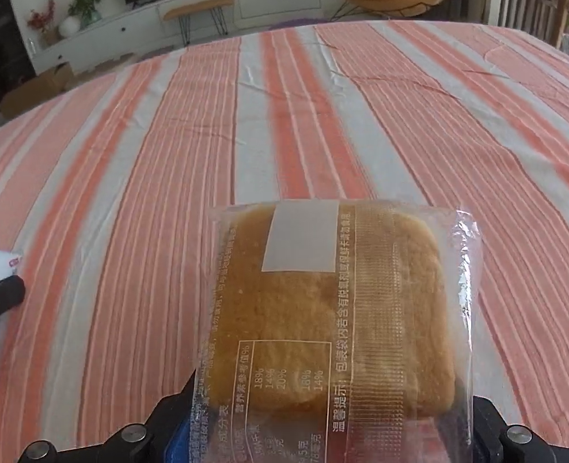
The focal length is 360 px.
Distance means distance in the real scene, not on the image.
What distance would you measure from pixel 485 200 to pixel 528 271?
0.175 ft

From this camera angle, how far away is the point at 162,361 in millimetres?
145

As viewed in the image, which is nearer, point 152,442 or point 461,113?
point 152,442

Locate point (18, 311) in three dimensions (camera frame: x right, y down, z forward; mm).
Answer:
(-175, 45, 178)

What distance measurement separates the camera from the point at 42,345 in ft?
0.520

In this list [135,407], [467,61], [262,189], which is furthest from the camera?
[467,61]

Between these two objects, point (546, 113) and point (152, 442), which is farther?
point (546, 113)

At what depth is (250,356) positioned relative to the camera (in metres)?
0.083

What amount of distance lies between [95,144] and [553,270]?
0.377 metres

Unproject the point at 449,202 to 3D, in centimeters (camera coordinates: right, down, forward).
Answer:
(9.3, -1.8, 18.6)

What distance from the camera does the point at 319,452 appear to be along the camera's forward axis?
2.71 inches

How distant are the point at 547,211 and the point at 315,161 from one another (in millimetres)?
151

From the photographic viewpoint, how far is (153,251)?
0.632ft

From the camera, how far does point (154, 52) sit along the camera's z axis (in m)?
2.317

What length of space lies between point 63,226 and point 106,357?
0.126 metres

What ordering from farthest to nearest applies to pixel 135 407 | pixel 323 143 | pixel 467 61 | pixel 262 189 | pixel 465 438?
pixel 467 61, pixel 323 143, pixel 262 189, pixel 135 407, pixel 465 438

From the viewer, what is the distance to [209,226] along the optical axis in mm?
199

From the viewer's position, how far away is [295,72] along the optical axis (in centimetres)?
34.2

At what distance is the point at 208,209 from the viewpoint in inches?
8.22

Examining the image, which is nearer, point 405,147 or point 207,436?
point 207,436

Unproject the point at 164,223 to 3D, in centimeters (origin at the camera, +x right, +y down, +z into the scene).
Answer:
(-7.3, -0.6, 20.7)

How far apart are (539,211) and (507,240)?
3.9 cm

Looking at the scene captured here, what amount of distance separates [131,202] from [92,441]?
0.507ft
